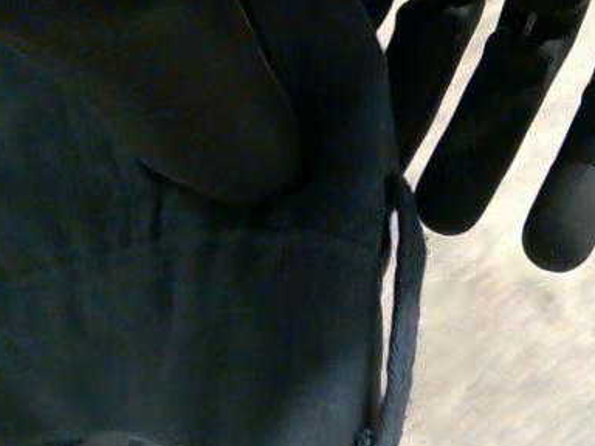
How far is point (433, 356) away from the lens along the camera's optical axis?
2.076ft

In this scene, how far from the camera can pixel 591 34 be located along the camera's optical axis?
0.673m

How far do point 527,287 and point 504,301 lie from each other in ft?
0.096

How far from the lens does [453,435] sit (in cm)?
61.1

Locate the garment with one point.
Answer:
[113,273]

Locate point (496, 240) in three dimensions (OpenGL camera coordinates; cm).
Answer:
(21.7, -1.9, -64.5)

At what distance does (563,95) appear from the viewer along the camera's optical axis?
664 mm

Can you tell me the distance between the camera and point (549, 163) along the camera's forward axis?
0.651 m

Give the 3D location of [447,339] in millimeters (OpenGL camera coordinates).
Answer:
(159, -125, -634)

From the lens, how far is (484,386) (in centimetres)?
61.5

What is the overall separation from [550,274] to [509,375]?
116 millimetres

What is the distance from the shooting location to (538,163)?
2.144 ft

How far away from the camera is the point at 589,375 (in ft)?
1.952
